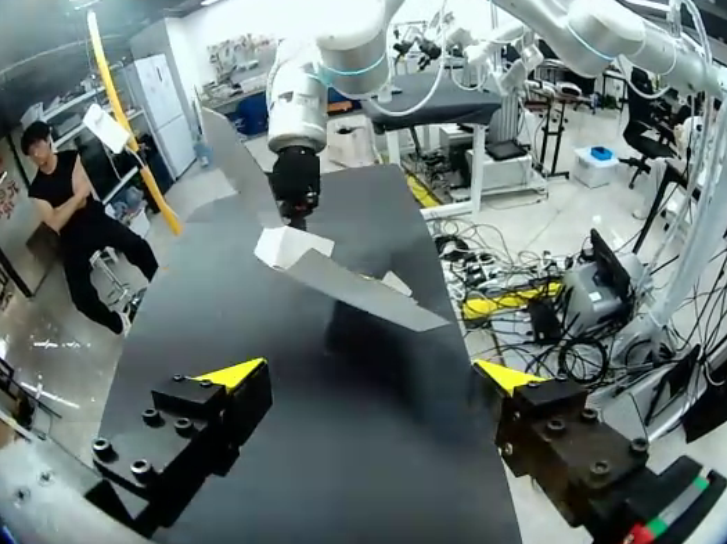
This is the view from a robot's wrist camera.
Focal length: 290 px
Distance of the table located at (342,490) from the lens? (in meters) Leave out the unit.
0.27

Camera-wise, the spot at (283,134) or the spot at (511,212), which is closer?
spot at (283,134)

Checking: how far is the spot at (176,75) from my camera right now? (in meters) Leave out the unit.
3.07

